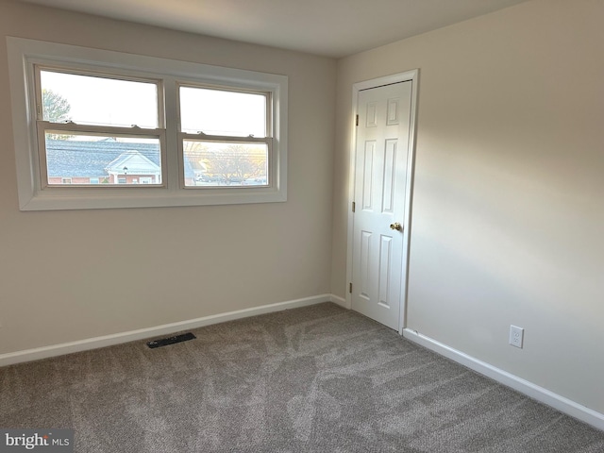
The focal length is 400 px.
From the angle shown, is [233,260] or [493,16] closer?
[493,16]

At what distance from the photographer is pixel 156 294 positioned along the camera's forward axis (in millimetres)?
3266

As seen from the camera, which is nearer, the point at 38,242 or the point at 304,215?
the point at 38,242

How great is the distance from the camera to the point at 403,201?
3266 millimetres

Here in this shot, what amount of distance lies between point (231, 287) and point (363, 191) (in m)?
1.50

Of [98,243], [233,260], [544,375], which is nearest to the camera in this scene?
[544,375]

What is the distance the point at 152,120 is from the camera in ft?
10.3

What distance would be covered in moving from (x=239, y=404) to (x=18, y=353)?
5.55 feet

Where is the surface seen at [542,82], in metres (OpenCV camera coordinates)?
(1.41, -0.85, 2.33)

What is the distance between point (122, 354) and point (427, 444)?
2193mm

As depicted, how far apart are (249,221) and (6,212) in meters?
1.79

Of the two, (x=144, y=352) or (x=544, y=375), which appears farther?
(x=144, y=352)

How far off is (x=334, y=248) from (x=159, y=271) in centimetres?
174

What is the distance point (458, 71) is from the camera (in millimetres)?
2791

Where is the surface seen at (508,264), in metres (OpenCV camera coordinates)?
(1.34, 0.25, 2.58)

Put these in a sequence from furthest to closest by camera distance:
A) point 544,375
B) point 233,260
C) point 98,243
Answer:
point 233,260, point 98,243, point 544,375

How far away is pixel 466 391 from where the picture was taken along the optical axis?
2.54 metres

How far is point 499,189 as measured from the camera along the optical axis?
8.50 ft

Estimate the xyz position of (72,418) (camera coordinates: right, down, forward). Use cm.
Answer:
(-127, 106, 220)

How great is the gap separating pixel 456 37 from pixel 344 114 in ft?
4.16

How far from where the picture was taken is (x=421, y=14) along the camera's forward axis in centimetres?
262

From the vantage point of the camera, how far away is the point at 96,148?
116 inches

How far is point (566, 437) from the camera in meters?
2.12
